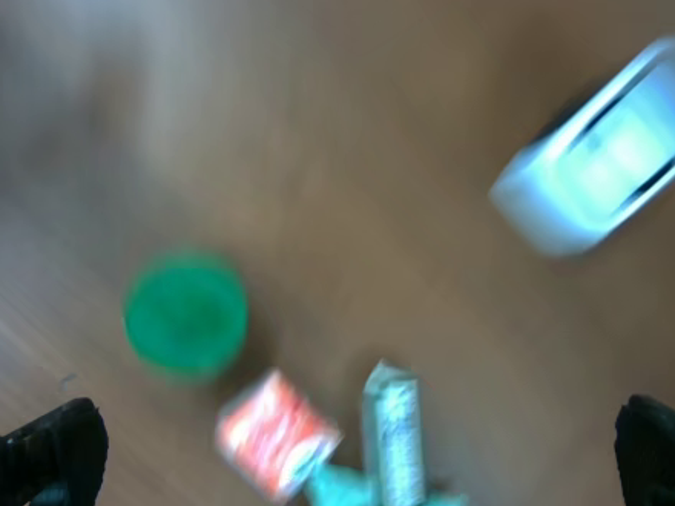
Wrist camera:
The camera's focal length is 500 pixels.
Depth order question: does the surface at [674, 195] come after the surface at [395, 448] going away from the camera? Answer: Yep.
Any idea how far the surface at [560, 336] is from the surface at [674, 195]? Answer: 19.3 cm.
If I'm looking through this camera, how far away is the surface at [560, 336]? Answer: 43.5 cm.
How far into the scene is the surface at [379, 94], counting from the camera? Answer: 40.6 cm.
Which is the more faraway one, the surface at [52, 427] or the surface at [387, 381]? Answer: The surface at [387, 381].
